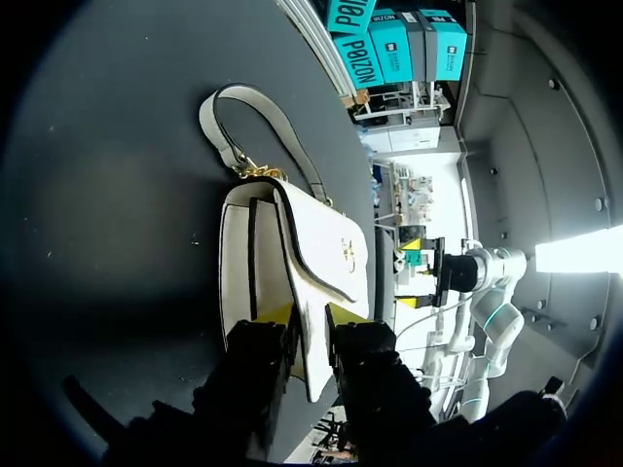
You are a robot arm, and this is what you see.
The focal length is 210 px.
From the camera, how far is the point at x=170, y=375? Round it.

The camera is 7 cm from the point at x=170, y=375.

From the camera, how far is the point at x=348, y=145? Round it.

The camera is 47 cm from the point at x=348, y=145.

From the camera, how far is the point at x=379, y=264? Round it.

The camera is 110 cm from the point at x=379, y=264.

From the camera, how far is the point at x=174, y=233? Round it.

The camera is 9 cm from the point at x=174, y=233.

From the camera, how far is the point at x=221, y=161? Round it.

The camera is 13 cm from the point at x=221, y=161.

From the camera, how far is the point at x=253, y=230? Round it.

The camera is 12 cm from the point at x=253, y=230.

